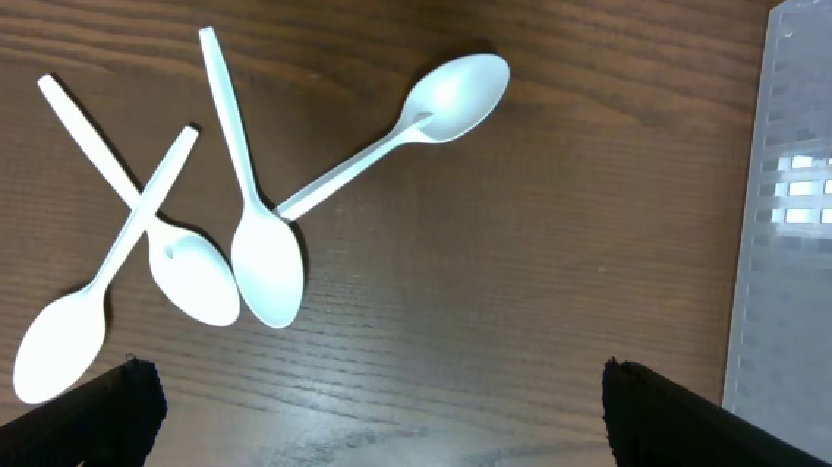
Q1. Determine if the white utensil at pixel (264, 249) is positioned left of the end effector.
A1. yes

Q2. How far in front of the end effector tip, along its axis, is the white utensil at pixel (264, 249)? [m] Reply in plain English.
A2. About 0.15 m, forward only.

